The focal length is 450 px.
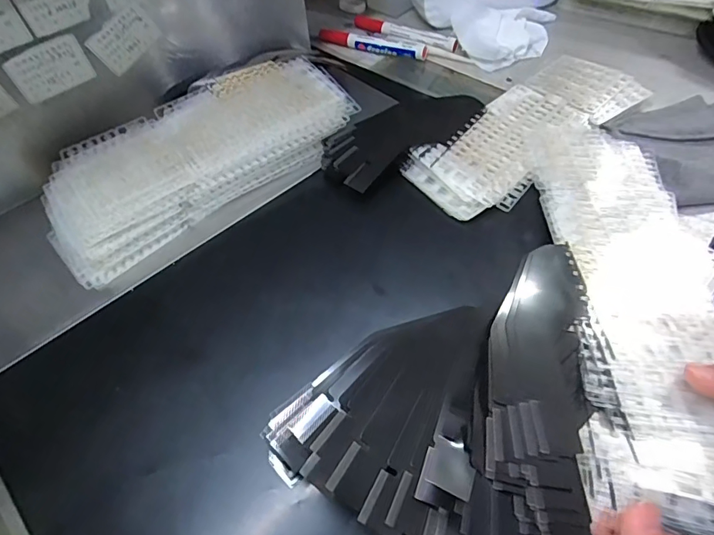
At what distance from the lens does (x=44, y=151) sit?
42.6cm

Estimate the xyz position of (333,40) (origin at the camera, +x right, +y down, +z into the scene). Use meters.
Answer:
(-0.029, -0.282, 0.559)

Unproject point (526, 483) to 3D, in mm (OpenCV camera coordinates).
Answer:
(82, 104, 218)

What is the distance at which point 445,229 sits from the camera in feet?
1.233

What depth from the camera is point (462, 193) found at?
376 mm

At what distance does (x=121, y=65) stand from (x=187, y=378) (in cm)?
30.2

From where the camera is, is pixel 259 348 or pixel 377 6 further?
pixel 377 6

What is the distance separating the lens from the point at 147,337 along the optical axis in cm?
32.7

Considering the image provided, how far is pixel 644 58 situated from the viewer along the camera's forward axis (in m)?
0.509

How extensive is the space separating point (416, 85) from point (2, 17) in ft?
1.219

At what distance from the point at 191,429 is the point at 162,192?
0.193 metres

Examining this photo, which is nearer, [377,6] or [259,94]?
[259,94]

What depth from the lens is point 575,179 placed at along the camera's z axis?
368mm

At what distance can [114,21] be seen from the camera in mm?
392

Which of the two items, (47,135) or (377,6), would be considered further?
(377,6)

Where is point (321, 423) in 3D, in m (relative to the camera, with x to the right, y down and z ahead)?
(-0.020, 0.088, 0.253)

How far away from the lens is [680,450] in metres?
0.228

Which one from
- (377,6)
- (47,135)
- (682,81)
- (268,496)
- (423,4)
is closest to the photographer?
(268,496)

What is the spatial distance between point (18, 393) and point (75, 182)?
17.3 cm

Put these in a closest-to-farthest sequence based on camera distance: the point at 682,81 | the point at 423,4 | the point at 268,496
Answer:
the point at 268,496, the point at 682,81, the point at 423,4

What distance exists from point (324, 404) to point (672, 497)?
17.8 cm

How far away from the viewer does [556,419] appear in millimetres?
237

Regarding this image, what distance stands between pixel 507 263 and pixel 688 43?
0.402 m
